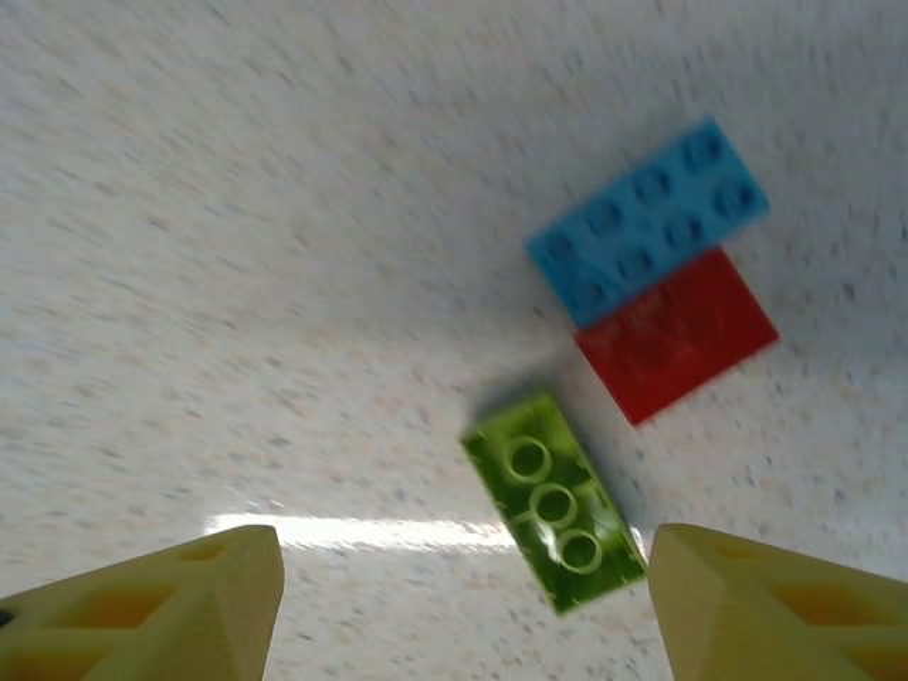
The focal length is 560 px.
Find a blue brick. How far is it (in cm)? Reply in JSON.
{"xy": [691, 195], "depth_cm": 15.7}
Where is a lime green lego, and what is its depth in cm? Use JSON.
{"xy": [559, 514], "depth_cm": 16.9}
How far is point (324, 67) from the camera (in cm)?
18.5
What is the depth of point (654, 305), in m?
0.159
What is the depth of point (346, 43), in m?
0.183
